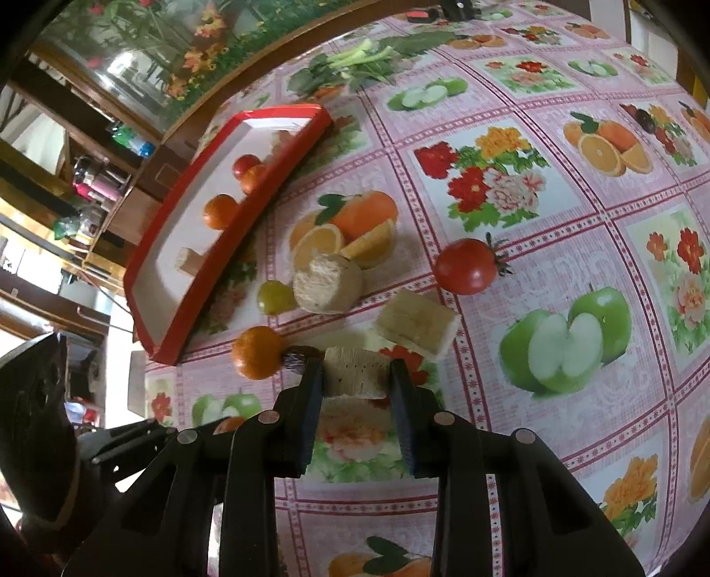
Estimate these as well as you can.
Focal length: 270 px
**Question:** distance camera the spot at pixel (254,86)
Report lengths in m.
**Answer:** 0.42 m

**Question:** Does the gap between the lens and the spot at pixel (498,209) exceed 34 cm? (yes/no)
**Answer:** no

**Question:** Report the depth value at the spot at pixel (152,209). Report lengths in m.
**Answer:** 1.10 m

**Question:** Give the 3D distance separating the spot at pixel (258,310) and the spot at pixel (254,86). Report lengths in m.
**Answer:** 0.52 m

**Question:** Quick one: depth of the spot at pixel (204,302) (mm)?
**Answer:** 216 mm

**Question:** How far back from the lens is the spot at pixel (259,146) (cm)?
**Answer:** 29 cm

